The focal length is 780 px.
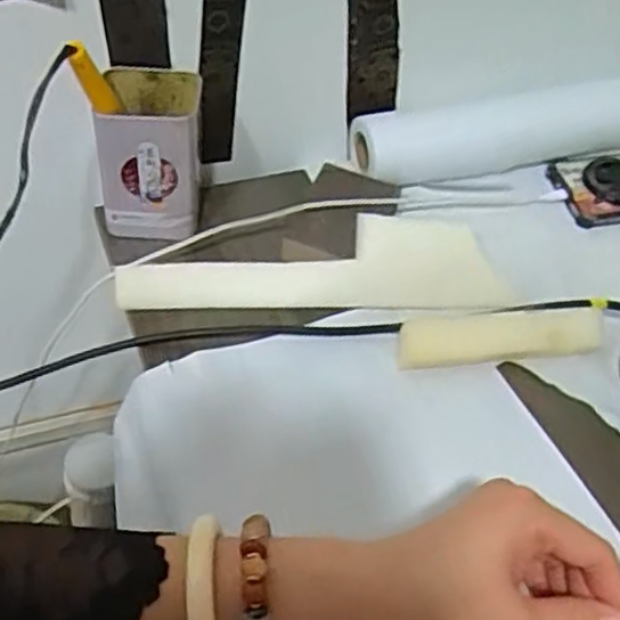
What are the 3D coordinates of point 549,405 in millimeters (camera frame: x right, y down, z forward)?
(168, 67, 555)

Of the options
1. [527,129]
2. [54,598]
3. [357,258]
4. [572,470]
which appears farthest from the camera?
[527,129]

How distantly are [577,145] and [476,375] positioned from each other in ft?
0.877

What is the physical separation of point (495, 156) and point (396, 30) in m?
0.141

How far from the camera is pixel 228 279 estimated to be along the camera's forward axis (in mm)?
570

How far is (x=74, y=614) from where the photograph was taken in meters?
0.345

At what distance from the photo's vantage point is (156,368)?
1.736 ft

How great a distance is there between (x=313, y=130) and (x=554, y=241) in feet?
0.720

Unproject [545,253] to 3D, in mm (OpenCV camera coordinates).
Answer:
(189, -45, 641)

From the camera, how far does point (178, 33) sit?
56.6cm

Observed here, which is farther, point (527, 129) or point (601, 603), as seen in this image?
point (527, 129)

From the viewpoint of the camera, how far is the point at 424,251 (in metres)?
0.587

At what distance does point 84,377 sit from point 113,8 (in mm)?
404

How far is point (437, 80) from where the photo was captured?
0.678 meters

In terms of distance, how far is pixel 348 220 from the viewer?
2.036 feet

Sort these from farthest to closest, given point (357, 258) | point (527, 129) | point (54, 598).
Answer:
1. point (527, 129)
2. point (357, 258)
3. point (54, 598)

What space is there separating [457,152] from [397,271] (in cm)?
15.6

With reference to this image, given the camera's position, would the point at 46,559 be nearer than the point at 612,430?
Yes

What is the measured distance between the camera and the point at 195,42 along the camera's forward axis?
578 mm

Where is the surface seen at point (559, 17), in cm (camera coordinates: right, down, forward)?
(20.4, -24.0, 66.4)

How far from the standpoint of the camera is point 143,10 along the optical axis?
54.7 cm

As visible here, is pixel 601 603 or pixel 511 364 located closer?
pixel 601 603

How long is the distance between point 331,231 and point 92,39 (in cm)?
22.6
